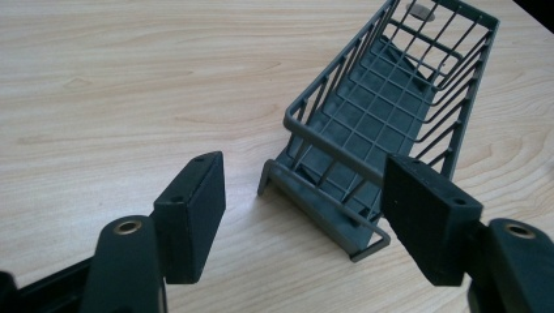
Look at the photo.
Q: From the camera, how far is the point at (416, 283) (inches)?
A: roughly 8.8 in
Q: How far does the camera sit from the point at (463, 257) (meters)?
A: roughly 0.071 m
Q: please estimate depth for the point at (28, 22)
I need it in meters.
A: roughly 0.281 m
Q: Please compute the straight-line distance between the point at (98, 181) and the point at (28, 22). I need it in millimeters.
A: roughly 202 mm
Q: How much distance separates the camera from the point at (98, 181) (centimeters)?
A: roughly 21.3 cm
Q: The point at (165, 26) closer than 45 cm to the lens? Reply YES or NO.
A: YES
